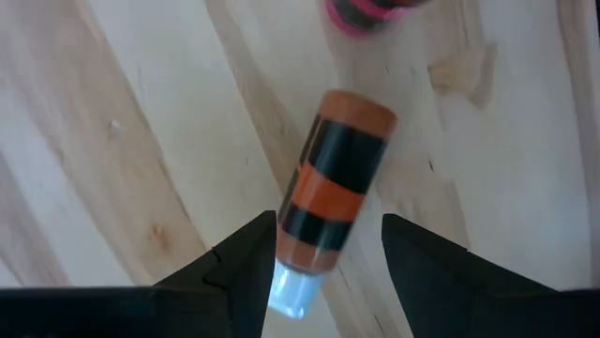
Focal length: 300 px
Seen from the camera, of the spot at (202, 266) and the spot at (476, 55) the further one is the spot at (476, 55).
The segment joining the spot at (101, 23) and the spot at (452, 40) has a length of 16 centimeters.
From the spot at (504, 185) to the spot at (414, 239) it is 12 centimeters.
